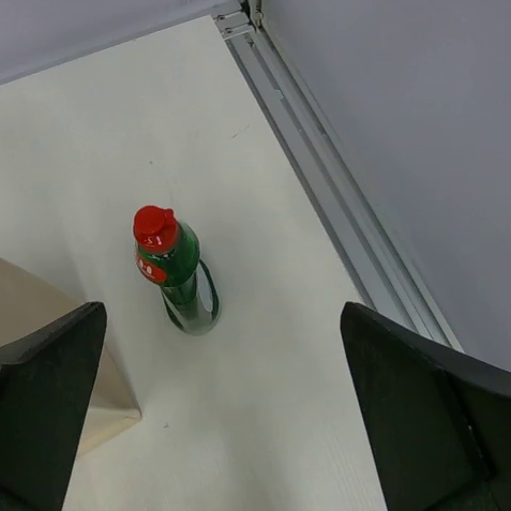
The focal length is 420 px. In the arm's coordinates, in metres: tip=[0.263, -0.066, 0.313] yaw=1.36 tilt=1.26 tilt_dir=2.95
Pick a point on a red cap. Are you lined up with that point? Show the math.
Red cap: pixel (155, 227)
Spot straight below the gripper: (245, 390)
Error right in the image ≈ -0.051 m
Error up in the image ≈ 0.084 m
Image right, in the arm's axes = (cos(yaw), sin(yaw)) = (cos(1.36), sin(1.36)) = (0.209, 0.978)
Image up, in the arm's axes = (-sin(yaw), cos(yaw)) = (-0.978, 0.209)
Move = error right × image right + error up × image up = -0.051 × (0.209, 0.978) + 0.084 × (-0.978, 0.209) = (-0.093, -0.032) m
Goal = tip + move = (0.263, -0.066) + (-0.093, -0.032) = (0.170, -0.098) m
Length of the move = √((-0.093)² + (-0.032)²) = 0.098 m
Lined up (within 0.02 m)? 0.098 ≥ 0.02, so no
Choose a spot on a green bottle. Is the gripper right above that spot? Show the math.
Green bottle: pixel (168, 248)
Spot straight below the gripper: (245, 390)
Error right in the image ≈ -0.045 m
Error up in the image ≈ 0.077 m
Image right, in the arm's axes = (cos(yaw), sin(yaw)) = (cos(1.36), sin(1.36)) = (0.209, 0.978)
Image up, in the arm's axes = (-sin(yaw), cos(yaw)) = (-0.978, 0.209)
Move = error right × image right + error up × image up = -0.045 × (0.209, 0.978) + 0.077 × (-0.978, 0.209) = (-0.085, -0.028) m
Goal = tip + move = (0.263, -0.066) + (-0.085, -0.028) = (0.178, -0.094) m
Length of the move = √((-0.085)² + (-0.028)²) = 0.089 m
Lined up (within 0.02 m)? 0.089 ≥ 0.02, so no
